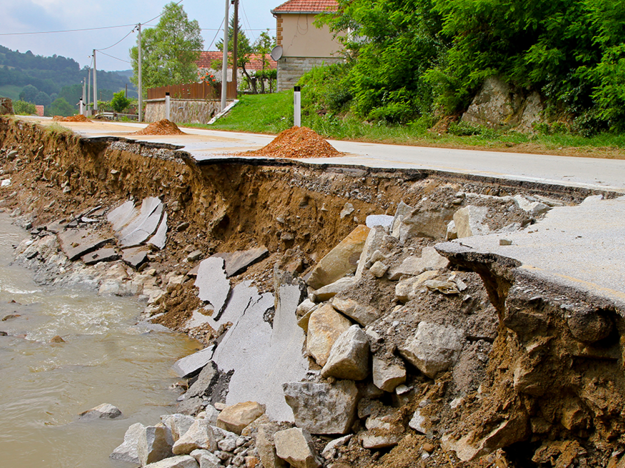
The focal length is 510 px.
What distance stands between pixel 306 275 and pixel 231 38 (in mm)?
45823

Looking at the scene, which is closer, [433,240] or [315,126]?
[433,240]

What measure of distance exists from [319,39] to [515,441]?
3312 centimetres

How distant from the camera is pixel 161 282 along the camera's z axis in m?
7.37

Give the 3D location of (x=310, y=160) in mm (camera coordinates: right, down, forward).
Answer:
(-29, -931, 6572)

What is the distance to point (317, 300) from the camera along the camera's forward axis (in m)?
4.00

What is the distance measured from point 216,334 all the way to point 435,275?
3.08 metres

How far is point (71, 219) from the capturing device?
10410mm

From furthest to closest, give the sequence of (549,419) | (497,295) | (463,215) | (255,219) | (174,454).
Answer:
(255,219) → (463,215) → (174,454) → (497,295) → (549,419)

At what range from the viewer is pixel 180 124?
23.7 meters

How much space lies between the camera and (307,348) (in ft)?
11.6

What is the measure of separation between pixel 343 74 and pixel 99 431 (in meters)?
19.2

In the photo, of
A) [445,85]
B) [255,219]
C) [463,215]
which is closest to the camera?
[463,215]

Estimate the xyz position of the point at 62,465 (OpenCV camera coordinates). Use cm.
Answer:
(-168, 156, 347)

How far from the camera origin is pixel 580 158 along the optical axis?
7982 millimetres

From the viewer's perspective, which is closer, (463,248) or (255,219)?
(463,248)

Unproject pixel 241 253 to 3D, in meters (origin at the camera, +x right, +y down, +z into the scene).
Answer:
(-0.89, 0.25, 6.48)

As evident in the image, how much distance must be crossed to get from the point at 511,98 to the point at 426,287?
1165 centimetres

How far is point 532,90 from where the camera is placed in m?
12.9

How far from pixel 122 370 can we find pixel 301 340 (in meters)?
2.16

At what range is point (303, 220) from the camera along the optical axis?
19.2ft

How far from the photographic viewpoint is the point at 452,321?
2.92m

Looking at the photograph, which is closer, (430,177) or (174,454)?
(174,454)
